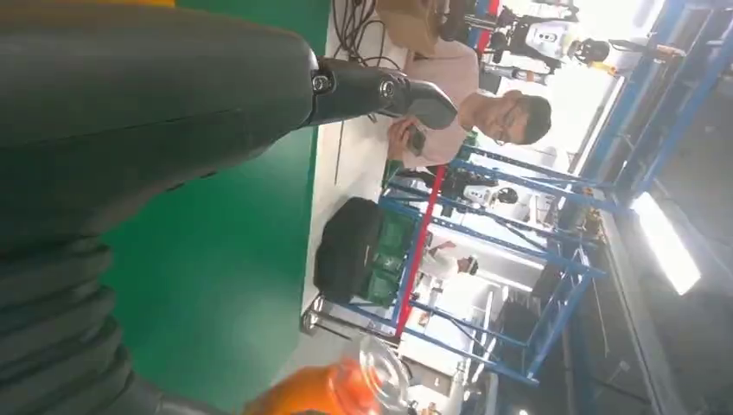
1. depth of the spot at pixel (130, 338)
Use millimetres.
451 mm.
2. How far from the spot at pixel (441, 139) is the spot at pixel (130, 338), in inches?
49.1 in.
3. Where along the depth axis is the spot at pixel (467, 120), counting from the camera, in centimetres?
140.3 cm.
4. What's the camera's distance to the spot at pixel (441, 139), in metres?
1.468 m.
